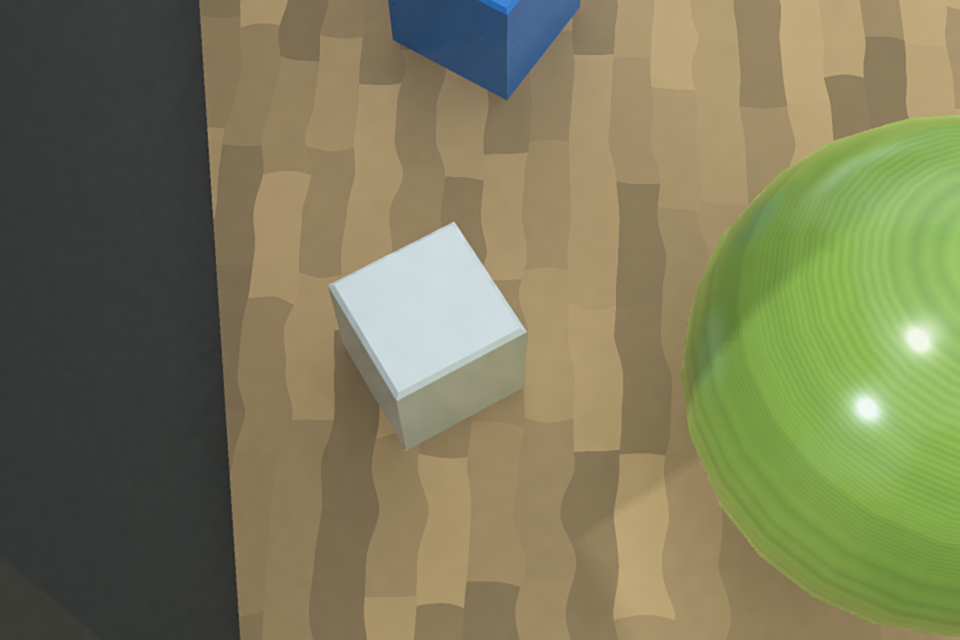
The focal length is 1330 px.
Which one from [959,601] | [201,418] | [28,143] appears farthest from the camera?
[201,418]

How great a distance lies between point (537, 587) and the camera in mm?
237

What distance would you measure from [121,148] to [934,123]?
0.396 ft

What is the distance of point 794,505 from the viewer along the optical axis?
190mm

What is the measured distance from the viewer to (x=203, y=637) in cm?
20.0

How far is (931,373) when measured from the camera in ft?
0.58

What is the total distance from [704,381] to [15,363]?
11.0 cm

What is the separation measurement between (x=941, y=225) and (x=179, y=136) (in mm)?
134

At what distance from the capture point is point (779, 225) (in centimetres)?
19.7

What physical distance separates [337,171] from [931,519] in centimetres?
14.5

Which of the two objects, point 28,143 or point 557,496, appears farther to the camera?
point 557,496

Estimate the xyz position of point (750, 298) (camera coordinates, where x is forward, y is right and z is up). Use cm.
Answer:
(19.4, 4.0, 0.3)

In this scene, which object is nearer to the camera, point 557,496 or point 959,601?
point 959,601

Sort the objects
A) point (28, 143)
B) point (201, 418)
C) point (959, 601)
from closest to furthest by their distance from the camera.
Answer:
point (28, 143) < point (959, 601) < point (201, 418)

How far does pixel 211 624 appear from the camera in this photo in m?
0.21

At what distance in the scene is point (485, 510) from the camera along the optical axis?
243 mm

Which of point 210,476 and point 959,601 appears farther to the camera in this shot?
point 210,476

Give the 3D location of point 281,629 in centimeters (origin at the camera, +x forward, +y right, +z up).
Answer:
(23.4, -3.5, -5.5)

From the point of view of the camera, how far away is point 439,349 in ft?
0.75

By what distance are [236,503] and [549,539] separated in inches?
2.28

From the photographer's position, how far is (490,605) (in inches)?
9.28

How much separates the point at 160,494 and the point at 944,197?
0.382ft

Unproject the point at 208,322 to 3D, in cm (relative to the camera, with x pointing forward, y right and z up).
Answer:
(24.7, -5.0, 0.0)
